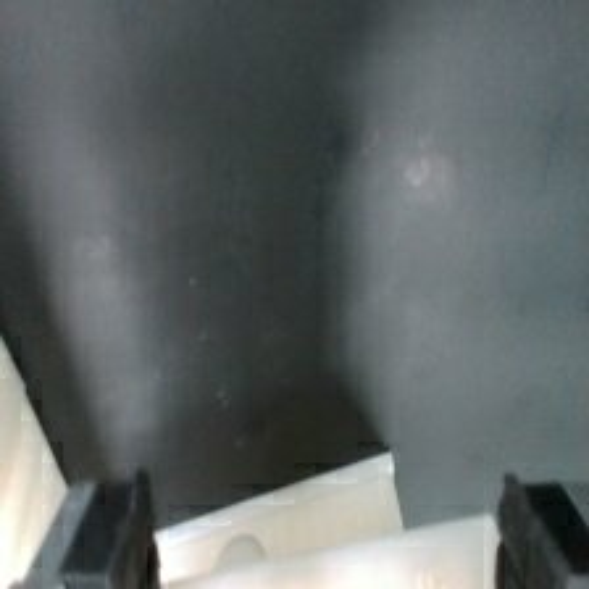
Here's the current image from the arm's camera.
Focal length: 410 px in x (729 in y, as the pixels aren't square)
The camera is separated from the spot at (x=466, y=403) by 0.158 metres.
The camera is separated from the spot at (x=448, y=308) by 0.139 metres.
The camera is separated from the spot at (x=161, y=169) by 0.107 metres.
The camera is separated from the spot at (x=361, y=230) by 0.123 metres.
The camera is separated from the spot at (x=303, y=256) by 0.123 metres.
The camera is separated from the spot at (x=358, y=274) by 0.128 metres.
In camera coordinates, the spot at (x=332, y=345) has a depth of 0.137 metres.
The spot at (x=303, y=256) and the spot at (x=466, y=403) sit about 0.077 metres from each other.
